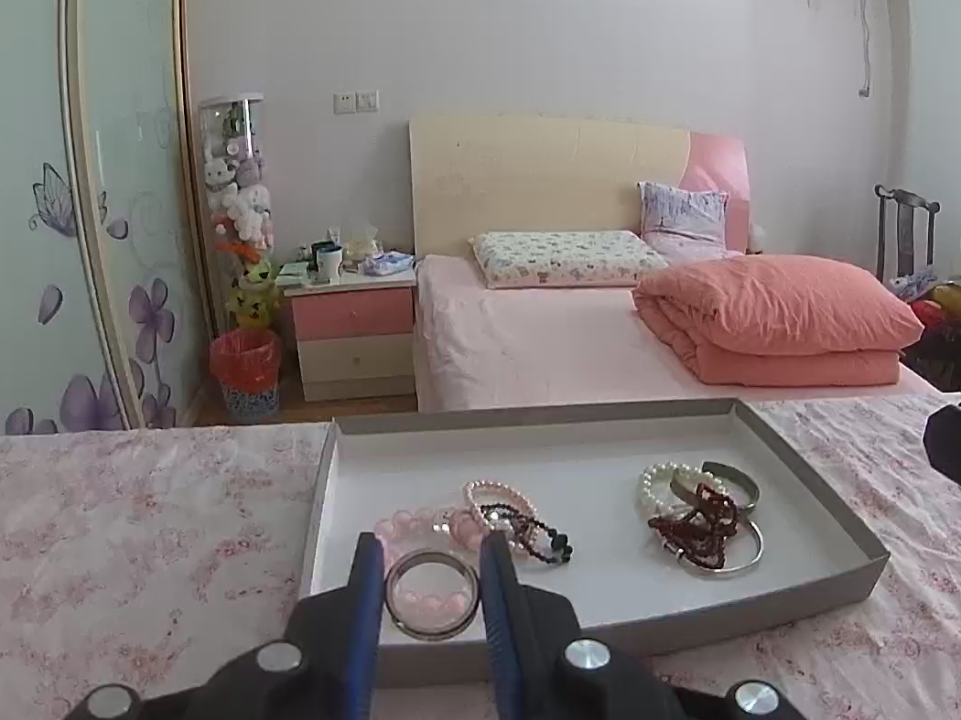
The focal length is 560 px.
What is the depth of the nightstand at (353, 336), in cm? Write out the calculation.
True size ≈ 45.4 cm
Edge pixels: (348, 275), (358, 397)
Size in pixels = √((358 - 348)² + (397 - 275)²) = 122 px
Distance = focal length × true size / size in pixels = 560 × 45.4 / 122 = 208.4 cm
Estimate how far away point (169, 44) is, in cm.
160.8
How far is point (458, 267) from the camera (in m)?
1.992
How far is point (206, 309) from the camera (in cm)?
218.2
